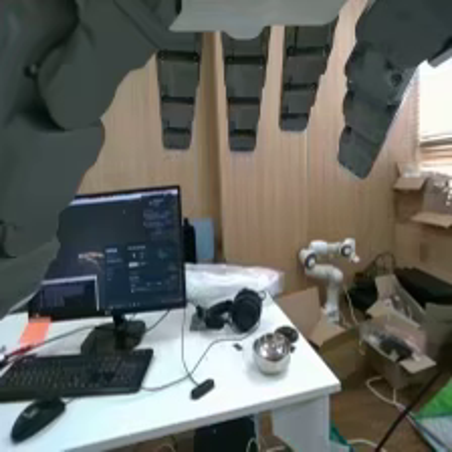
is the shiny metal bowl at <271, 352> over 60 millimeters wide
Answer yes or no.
Yes
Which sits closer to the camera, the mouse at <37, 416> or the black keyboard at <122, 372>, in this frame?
The mouse is nearer the lens.
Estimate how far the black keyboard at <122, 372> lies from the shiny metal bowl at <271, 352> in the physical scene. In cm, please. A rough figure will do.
About 43 centimeters, straight-line.
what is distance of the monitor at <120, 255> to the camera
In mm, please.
Somewhere near 952 millimeters.
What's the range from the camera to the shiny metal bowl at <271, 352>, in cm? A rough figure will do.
Around 77 centimeters.
